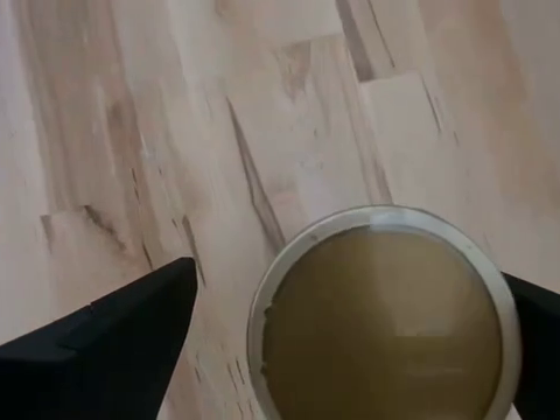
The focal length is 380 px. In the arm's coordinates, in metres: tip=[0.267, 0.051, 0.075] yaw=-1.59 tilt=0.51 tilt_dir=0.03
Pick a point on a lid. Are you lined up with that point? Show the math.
Lid: at (383, 315)
Where the gripper would land: (332, 277)
Error right in the image ~ 0.009 m
Error up in the image ~ -0.008 m
Image right, in the arm's axes = (cos(yaw), sin(yaw)) = (cos(-1.59), sin(-1.59)) = (-0.019, -1.000)
Image up, in the arm's axes = (-sin(yaw), cos(yaw)) = (1.000, -0.019)
Move = error right * image right + error up * image up = 0.009 * (-0.019, -1.000) + (-0.008) * (1.000, -0.019) = (-0.008, -0.009) m
New position = tip + move = (0.267, 0.051) + (-0.008, -0.009) = (0.259, 0.042) m
Length of the move = sqrt((-0.008)**2 + (-0.009)**2) = 0.012 m
Lined up (within 0.02 m)? 0.012 < 0.02, so yes
